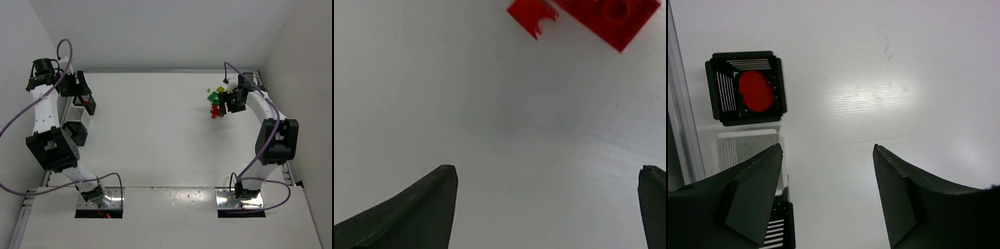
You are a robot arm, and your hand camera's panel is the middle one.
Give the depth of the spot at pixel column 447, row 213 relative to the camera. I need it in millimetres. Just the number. 141
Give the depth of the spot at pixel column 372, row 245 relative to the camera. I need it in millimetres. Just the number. 84
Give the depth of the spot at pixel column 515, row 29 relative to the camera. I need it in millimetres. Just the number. 232
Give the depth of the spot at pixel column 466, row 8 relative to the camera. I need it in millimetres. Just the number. 235
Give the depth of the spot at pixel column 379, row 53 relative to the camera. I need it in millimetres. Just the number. 258
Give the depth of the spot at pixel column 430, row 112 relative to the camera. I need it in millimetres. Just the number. 265
